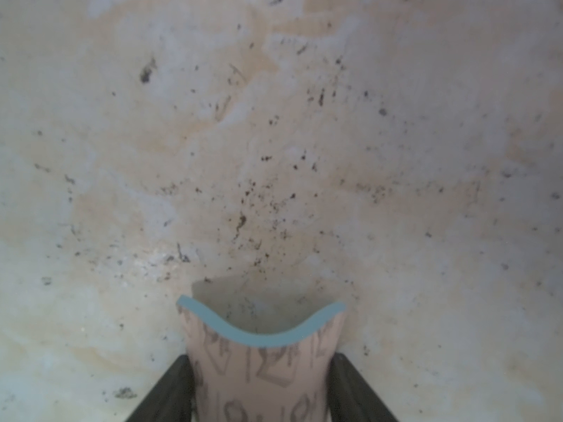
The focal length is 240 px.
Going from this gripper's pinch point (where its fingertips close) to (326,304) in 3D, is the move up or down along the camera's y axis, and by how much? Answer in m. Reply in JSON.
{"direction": "up", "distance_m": 0.021}

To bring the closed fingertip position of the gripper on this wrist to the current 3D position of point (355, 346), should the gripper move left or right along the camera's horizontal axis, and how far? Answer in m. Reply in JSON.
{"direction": "right", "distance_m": 0.036}

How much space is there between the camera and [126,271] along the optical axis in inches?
3.29

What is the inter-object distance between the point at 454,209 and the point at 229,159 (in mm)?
82

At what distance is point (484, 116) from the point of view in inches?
3.38

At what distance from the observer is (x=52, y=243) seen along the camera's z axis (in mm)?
80

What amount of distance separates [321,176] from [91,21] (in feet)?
0.284

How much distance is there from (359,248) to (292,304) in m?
0.032

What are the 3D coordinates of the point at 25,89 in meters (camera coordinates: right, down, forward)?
(-0.084, -0.037, 0.072)

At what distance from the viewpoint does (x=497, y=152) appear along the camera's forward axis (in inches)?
3.47

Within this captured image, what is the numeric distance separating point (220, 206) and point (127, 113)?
0.042 meters

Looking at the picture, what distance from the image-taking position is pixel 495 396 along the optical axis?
0.102m

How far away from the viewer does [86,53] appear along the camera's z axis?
7.3 cm

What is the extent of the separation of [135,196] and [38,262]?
0.045 metres

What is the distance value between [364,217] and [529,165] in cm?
5.8

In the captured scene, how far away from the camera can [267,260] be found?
8.7 centimetres

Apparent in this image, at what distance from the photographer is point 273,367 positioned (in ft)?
0.223

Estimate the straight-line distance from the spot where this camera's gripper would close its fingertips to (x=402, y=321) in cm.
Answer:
5.6

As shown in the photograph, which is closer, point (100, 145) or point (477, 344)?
point (100, 145)

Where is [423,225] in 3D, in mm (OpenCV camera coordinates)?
(51, 5, 90)

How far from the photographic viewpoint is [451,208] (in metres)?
0.090

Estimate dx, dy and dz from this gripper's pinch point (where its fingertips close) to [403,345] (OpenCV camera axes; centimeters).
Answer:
(5.5, -0.5, 0.3)

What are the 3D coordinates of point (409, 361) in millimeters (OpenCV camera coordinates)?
(51, 56, 97)
